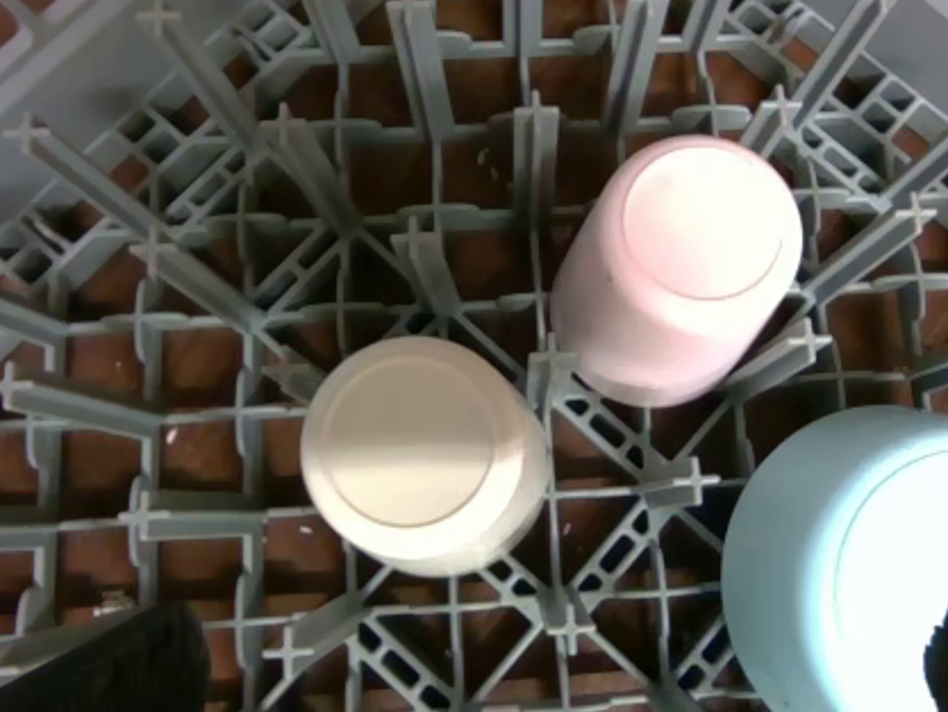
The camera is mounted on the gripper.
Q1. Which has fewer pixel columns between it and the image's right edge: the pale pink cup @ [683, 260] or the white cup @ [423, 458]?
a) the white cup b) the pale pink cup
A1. b)

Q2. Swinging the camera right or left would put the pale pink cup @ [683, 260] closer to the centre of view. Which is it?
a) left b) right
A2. b)

